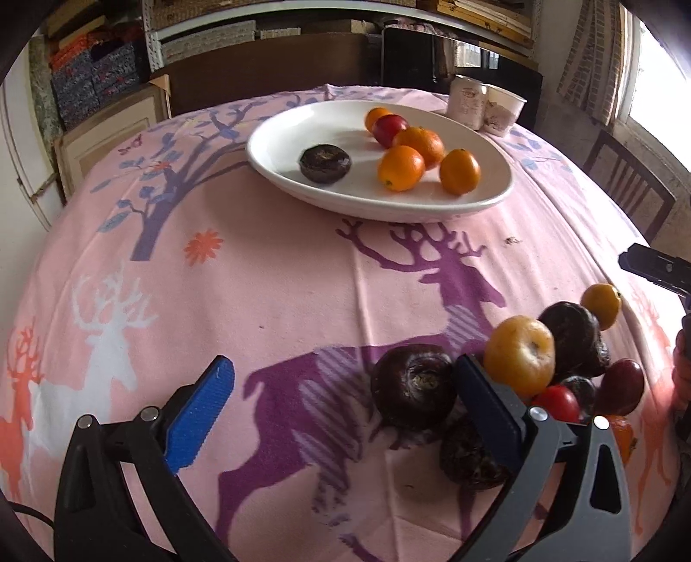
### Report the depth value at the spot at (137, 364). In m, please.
Approx. 0.119 metres

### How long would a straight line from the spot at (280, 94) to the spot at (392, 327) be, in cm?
Approx. 50.6 centimetres

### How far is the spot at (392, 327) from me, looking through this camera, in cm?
Approx. 14.2 centimetres

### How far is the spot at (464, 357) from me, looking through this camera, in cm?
Approx. 10.2 centimetres

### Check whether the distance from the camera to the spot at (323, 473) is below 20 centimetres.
Yes

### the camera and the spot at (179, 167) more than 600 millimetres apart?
No

